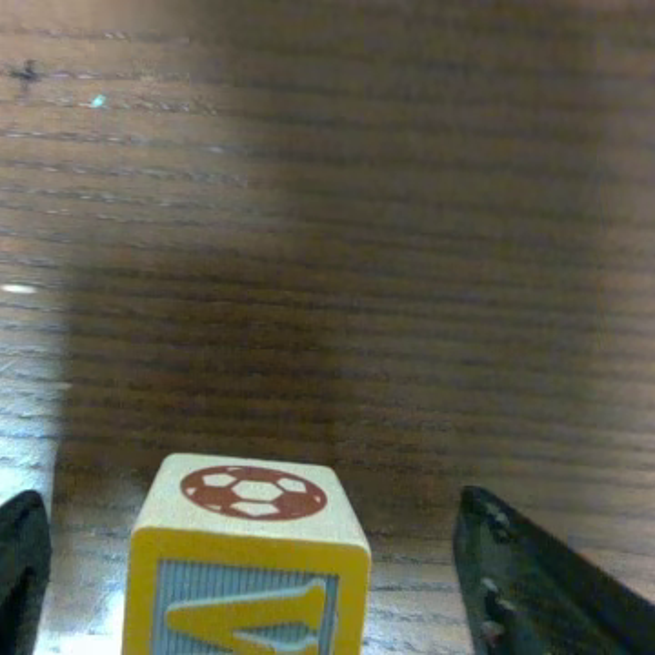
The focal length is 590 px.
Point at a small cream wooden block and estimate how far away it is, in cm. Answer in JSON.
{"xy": [250, 546], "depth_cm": 7.1}
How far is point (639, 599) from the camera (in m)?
0.062
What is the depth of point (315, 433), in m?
0.100
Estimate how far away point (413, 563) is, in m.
0.102
